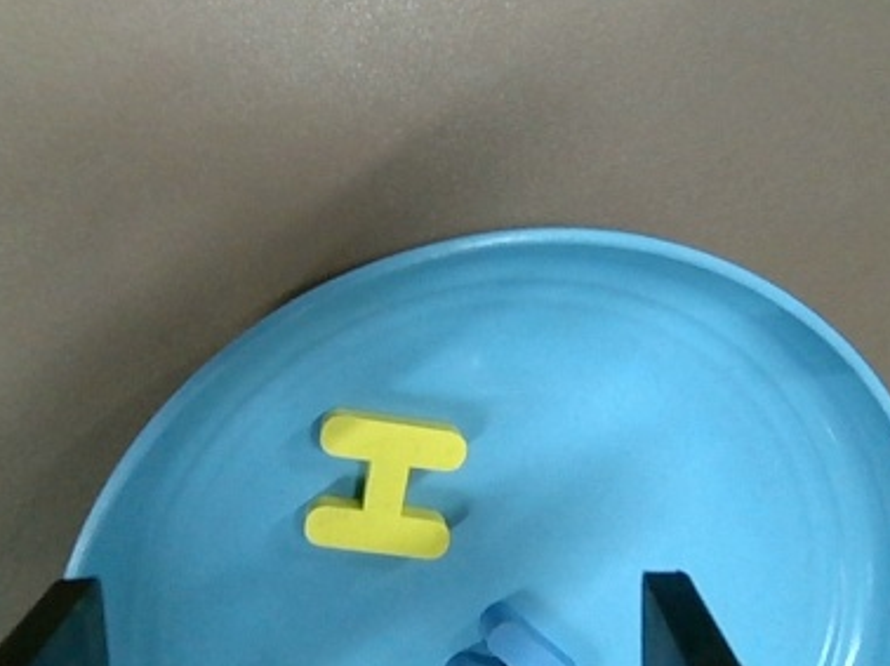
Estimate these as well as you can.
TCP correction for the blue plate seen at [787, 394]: 92 millimetres to the right, then 23 millimetres up
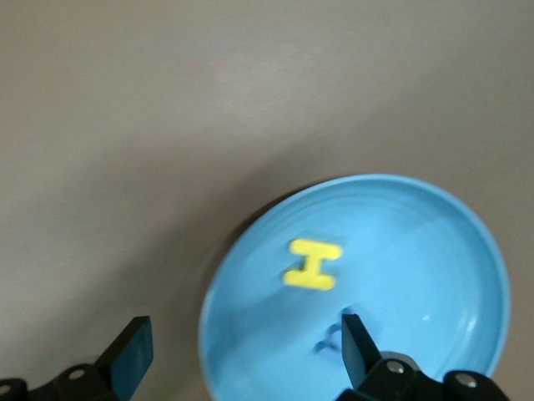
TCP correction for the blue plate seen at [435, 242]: 122 millimetres to the right, then 26 millimetres up
